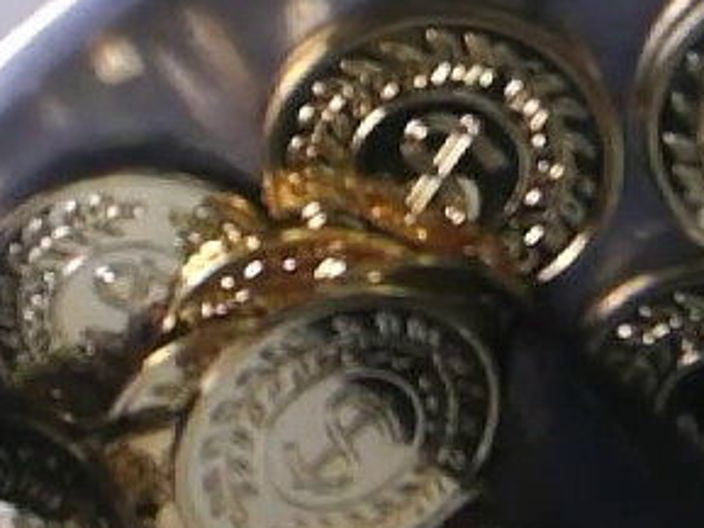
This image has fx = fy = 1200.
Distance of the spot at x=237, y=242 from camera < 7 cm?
no
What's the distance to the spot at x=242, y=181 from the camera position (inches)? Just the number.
4.3
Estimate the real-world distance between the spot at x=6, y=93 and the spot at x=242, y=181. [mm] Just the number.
24
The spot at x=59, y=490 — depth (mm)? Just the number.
115
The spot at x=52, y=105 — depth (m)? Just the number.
0.107
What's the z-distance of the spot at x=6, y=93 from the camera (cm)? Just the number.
10.8
